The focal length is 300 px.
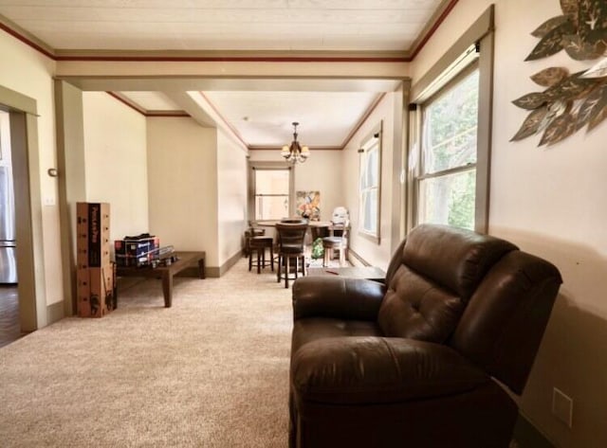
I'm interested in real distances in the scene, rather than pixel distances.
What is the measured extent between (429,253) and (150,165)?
451 centimetres

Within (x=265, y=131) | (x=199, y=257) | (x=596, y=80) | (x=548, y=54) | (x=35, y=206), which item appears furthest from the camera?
(x=265, y=131)

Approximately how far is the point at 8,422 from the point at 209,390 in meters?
1.03

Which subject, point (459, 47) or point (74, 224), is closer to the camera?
point (459, 47)

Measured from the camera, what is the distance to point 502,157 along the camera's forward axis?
5.11 feet

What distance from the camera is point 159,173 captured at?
4.66 meters

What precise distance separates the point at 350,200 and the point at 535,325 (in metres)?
5.54

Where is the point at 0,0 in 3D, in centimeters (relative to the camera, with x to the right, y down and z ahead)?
(-216, -159, 212)

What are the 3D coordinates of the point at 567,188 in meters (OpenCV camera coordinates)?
(1.04, -0.14, 1.17)

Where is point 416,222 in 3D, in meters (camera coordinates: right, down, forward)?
(1.10, -0.02, 2.90)

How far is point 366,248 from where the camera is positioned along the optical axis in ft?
15.6

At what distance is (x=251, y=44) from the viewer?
268cm

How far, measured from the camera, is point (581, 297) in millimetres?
1142

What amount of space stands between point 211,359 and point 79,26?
2.86 m

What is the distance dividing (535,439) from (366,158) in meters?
4.29

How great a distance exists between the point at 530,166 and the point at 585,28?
526 millimetres

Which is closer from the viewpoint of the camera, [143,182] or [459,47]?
[459,47]

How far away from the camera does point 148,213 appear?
4.71 metres

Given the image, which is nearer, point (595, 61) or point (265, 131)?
point (595, 61)

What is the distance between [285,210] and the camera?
755 cm

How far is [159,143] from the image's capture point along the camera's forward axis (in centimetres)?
462

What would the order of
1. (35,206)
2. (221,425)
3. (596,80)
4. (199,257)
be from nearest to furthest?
1. (596,80)
2. (221,425)
3. (35,206)
4. (199,257)

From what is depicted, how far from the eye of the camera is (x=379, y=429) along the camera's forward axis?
98 centimetres
